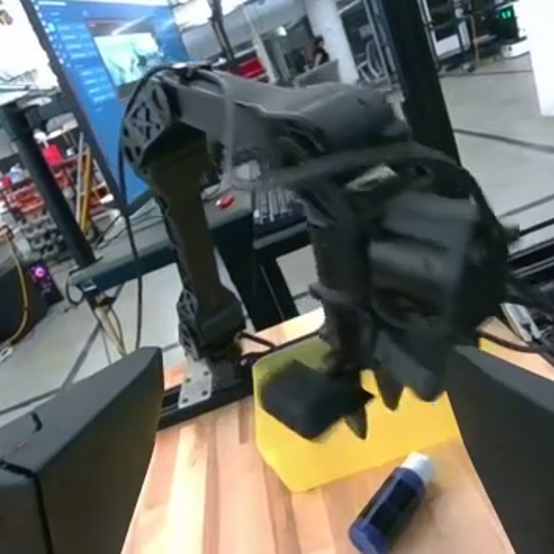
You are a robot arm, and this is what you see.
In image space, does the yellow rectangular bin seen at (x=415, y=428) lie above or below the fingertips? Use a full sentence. In the image, the yellow rectangular bin seen at (x=415, y=428) is below the fingertips.
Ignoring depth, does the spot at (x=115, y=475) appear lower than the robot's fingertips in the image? Yes.
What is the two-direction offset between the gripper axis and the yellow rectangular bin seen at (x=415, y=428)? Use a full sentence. For a straight-on approach to the yellow rectangular bin, shift the end effector 14.1 cm to the right and 25.5 cm down.
